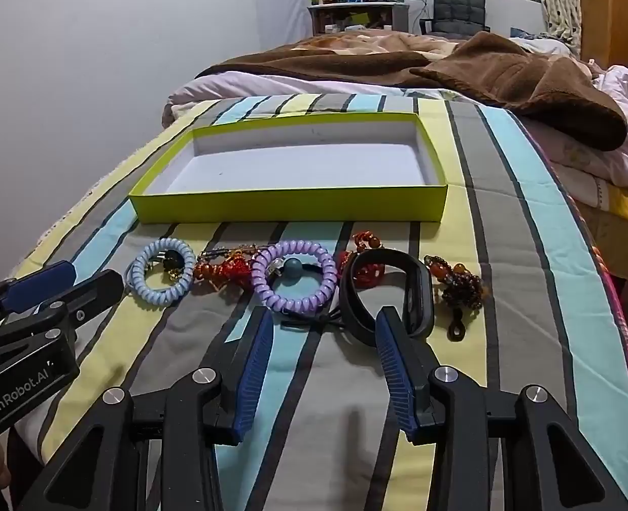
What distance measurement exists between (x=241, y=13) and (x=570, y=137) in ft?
6.196

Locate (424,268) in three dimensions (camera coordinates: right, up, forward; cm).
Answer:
(6.6, -0.9, 18.0)

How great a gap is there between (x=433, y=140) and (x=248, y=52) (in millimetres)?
1843

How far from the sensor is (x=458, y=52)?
645mm

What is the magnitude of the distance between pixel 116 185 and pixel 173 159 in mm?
99

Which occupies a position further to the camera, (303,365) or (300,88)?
(300,88)

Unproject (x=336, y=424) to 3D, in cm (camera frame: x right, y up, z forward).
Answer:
(1.0, -8.2, 13.6)

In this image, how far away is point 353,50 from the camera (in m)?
0.846

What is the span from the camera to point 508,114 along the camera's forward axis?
37.3 cm

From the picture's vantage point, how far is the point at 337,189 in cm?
22.0

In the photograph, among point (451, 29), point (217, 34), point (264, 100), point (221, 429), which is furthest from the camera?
point (451, 29)

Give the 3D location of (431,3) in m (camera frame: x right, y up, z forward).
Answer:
(0.971, 2.080, 1.825)

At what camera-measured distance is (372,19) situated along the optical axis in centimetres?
201.6

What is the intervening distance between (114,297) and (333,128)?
28.7 cm

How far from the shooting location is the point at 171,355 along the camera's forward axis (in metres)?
0.171

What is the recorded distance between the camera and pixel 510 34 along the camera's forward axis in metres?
1.658

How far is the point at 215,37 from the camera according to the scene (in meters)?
1.388

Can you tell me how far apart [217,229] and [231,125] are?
0.166 metres

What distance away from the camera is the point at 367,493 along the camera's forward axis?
0.358ft

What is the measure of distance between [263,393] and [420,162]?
0.836 feet

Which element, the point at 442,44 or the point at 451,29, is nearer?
the point at 442,44

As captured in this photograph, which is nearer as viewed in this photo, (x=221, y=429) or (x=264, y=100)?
(x=221, y=429)

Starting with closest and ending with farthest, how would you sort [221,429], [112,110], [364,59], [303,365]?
[221,429]
[303,365]
[364,59]
[112,110]
